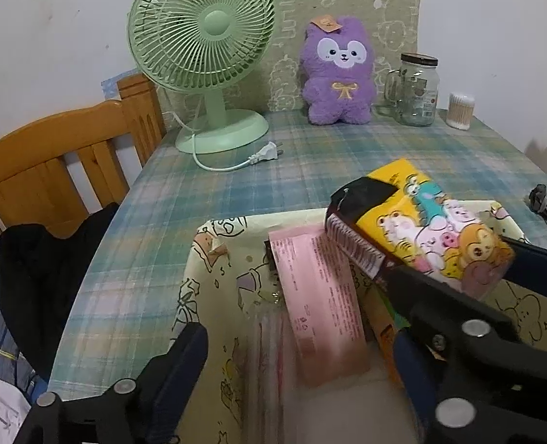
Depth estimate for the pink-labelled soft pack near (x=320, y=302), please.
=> About 6.1 inches.
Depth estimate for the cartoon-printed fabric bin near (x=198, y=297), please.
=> About 5.3 inches.
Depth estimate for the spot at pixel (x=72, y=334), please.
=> About 8.8 inches.
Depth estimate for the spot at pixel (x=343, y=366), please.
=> About 5.9 inches.
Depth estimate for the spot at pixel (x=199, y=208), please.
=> About 14.0 inches.
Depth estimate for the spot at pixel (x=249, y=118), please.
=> About 20.7 inches.
